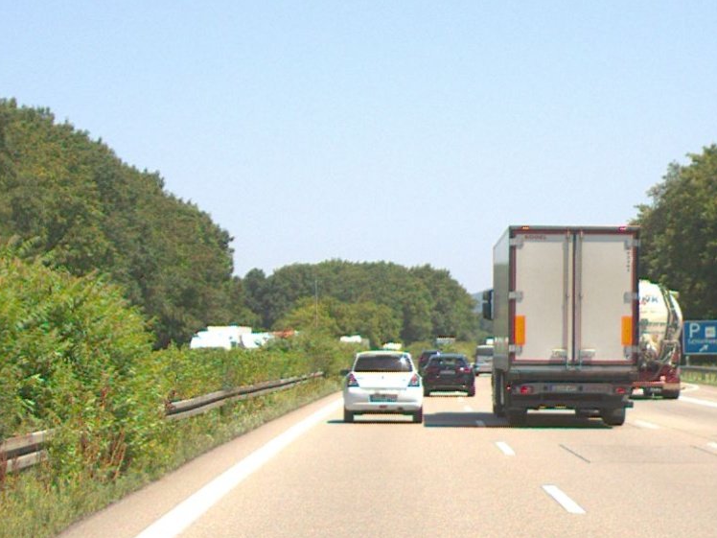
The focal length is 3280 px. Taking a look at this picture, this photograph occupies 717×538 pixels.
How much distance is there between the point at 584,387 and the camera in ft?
211

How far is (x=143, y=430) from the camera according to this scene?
35.1m

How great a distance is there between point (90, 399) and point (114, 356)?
1213 millimetres

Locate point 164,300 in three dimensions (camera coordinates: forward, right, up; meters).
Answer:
(39.14, -2.31, -0.37)

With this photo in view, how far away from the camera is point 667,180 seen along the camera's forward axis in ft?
211

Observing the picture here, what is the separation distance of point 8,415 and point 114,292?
9.55 metres

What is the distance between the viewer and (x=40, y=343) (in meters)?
32.4

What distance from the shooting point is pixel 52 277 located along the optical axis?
3573cm

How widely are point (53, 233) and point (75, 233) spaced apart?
26 centimetres

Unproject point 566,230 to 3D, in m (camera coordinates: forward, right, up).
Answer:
(64.17, 4.05, 0.75)

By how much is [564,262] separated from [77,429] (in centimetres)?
3326

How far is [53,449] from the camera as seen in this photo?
30.1 meters

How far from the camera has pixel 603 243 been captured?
6422 centimetres

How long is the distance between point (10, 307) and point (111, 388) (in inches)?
101

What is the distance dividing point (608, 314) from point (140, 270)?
93.0ft

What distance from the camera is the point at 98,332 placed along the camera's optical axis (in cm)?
3615

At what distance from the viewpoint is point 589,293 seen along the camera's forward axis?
64.2 meters

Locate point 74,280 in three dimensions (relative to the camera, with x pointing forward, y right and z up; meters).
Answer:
(35.90, -3.10, -0.13)
